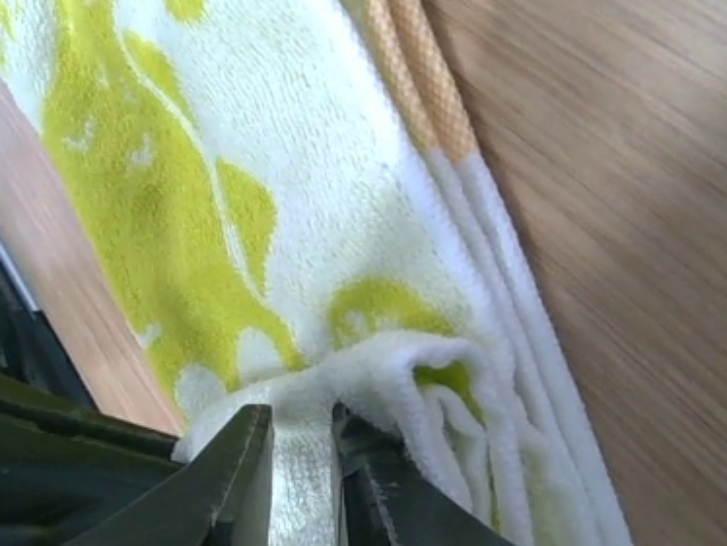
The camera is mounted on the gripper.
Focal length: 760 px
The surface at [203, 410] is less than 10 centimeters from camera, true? nope
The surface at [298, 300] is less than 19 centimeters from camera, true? yep
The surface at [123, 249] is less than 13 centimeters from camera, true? nope
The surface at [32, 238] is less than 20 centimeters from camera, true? nope
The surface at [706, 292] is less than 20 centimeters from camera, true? yep
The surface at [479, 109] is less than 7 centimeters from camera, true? nope
